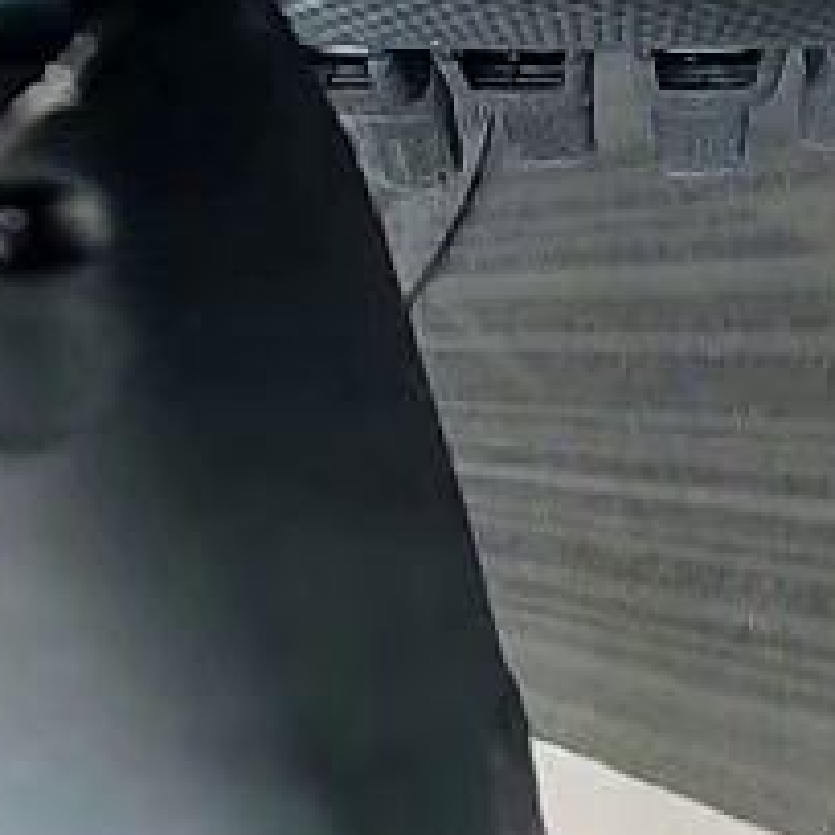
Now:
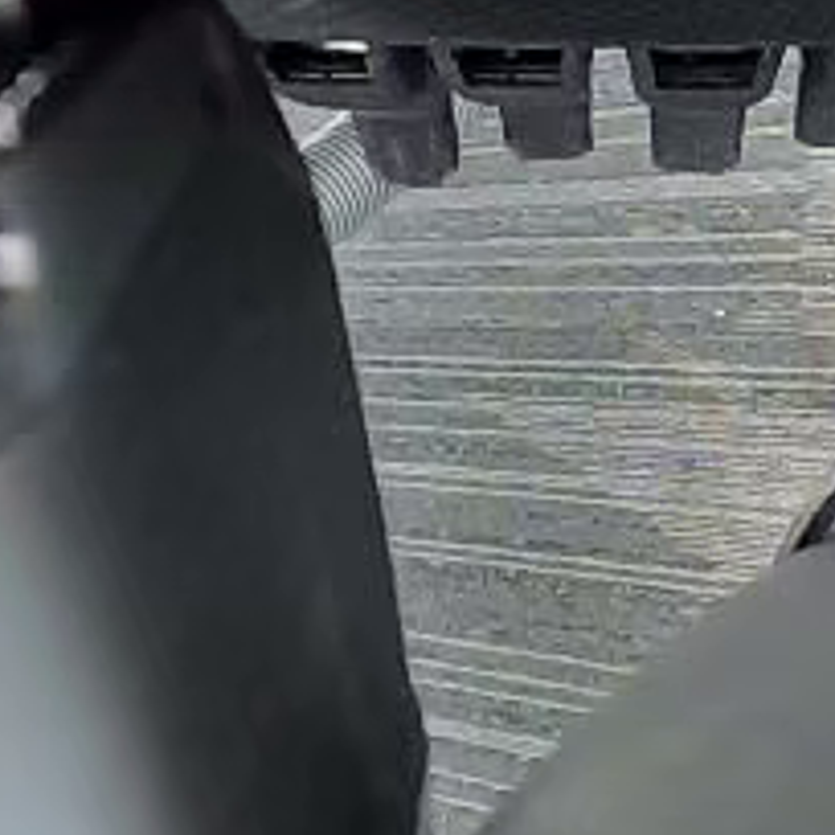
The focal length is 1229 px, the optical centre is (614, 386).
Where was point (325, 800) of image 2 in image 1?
on the gripper
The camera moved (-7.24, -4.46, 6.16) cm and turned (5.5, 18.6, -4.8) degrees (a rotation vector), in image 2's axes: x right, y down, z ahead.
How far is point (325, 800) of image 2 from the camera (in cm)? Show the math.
In image 1: it moves with the camera, so can't triangulate
Depth ≈ 6.5 cm
